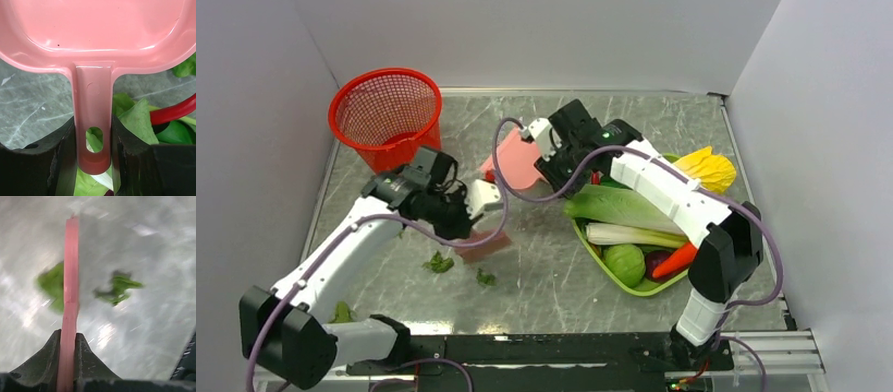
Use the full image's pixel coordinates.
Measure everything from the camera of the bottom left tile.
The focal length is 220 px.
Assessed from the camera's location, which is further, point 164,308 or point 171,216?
point 164,308

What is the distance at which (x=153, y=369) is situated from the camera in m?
0.314

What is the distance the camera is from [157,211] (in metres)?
0.265

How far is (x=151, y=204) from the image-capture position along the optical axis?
26.3cm

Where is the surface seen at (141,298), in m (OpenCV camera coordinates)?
(0.057, 0.006, 0.288)

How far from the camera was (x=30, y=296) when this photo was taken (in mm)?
277

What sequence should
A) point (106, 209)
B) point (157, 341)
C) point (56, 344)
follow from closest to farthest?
point (56, 344) → point (106, 209) → point (157, 341)

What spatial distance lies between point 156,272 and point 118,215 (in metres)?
0.083

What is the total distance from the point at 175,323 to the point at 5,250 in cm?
24.2

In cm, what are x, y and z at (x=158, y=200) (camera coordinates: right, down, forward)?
(6.9, -10.9, 26.2)

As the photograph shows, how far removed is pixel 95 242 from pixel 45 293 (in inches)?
3.54

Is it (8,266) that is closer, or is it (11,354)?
(8,266)

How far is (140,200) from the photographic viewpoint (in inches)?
10.27

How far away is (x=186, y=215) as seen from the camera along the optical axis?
0.881 feet

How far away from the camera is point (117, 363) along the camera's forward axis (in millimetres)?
308

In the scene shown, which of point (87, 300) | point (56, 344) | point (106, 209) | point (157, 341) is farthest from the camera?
point (157, 341)

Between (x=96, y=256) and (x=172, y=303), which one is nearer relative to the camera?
(x=96, y=256)

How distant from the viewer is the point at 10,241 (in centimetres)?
26.0

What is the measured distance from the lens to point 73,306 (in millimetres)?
143

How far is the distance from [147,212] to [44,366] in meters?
0.236

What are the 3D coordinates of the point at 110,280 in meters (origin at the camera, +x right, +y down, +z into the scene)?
(0.016, -0.016, 0.280)

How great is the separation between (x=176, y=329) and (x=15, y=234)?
9.65 inches

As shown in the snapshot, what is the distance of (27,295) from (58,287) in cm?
4.7
